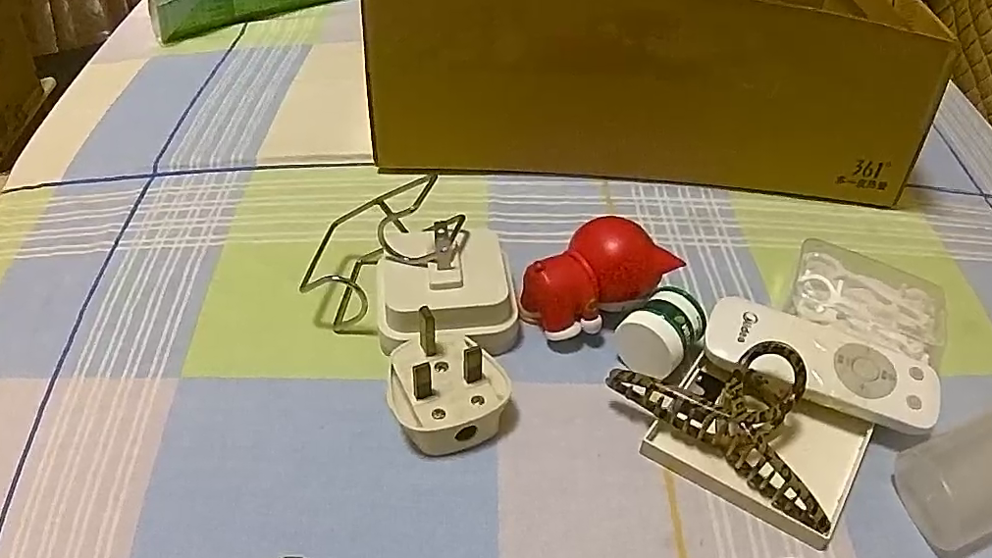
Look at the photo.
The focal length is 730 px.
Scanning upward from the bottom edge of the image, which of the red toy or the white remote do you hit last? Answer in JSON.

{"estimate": "the red toy"}

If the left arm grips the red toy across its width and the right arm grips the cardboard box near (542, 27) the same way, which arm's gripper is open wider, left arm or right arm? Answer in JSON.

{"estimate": "right arm"}

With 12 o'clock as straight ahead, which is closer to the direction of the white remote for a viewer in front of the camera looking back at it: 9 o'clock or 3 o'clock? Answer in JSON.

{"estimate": "9 o'clock"}

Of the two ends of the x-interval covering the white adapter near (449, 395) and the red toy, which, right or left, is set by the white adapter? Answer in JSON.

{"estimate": "left"}

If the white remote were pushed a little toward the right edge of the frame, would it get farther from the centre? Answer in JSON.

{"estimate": "yes"}

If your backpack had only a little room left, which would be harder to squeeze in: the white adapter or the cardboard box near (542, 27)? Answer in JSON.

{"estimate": "the cardboard box"}

